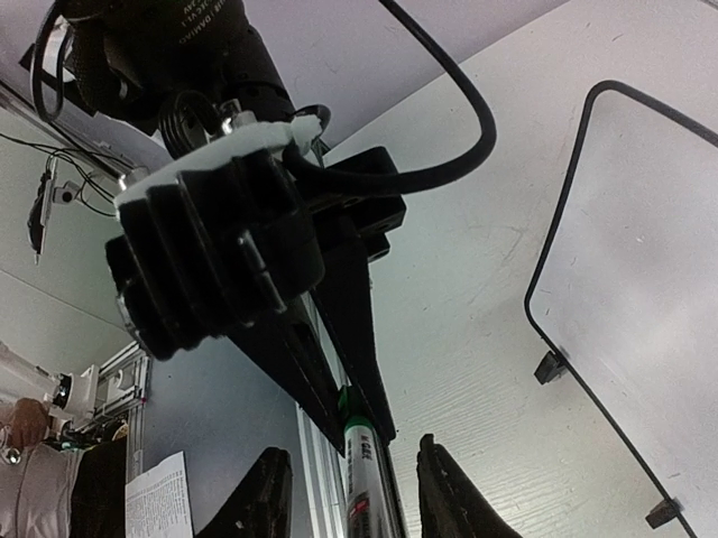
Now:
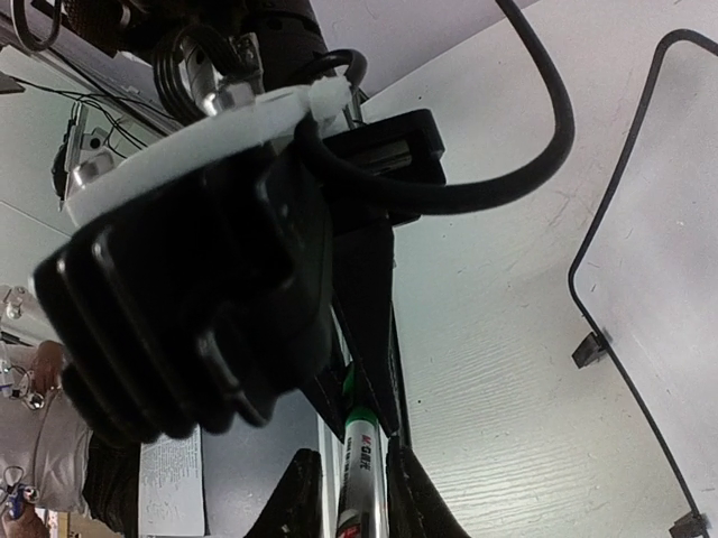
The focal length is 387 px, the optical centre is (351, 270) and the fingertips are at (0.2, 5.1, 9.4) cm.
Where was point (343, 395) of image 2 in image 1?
[339, 410]
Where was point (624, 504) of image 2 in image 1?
[599, 502]
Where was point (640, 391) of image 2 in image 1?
[599, 397]
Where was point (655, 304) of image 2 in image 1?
[603, 318]
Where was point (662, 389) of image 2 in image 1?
[619, 392]
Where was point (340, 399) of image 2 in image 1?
[337, 413]
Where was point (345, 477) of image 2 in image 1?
[348, 468]
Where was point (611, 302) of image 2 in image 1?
[565, 321]
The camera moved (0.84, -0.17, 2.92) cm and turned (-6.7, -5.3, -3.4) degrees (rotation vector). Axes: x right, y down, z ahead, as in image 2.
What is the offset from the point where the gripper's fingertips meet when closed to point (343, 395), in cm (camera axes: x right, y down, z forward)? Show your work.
Same point in image 1: (339, 410)
Lens distortion: too large to triangulate
Depth ~ 13.6 cm
Right of the camera = (x - centre x) * depth / focal length = (343 - 351) * 13.6 / 387 = -0.3 cm
Down from the camera = (y - centre y) * depth / focal length = (395 - 270) * 13.6 / 387 = 4.4 cm
Offset = (right, down, depth) - fingertips = (-0.3, 4.4, 13.6) - (0.2, 5.1, 9.4) = (-0.5, -0.7, 4.2) cm
Between the fingers? no
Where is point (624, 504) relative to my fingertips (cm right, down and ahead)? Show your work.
Same point in image 1: (599, 502)
Lens distortion: large, but it has little effect on this depth
Without the rotation = (599, 502) rotated by (6.7, 5.3, 3.4) degrees = (621, 471)
Shift in y = 471 - 504 = -33 px
Pixels from centre = 471 - 270 = 201 px
Depth = (focal length * move down - pixels from centre * move ahead) / shift = (387 * (-0.17) - 201 * 2.92) / (-33) = (-65.79 - 586.92) / (-33) = -652.71 / (-33) = 19.8 cm
Right of the camera ~ 20.1 cm
Down from the camera ~ 17.3 cm
Offset = (right, down, depth) - fingertips = (20.1, 17.3, 19.8) - (0.2, 5.1, 9.4) = (19.9, 12.2, 10.4) cm
Between the fingers? no
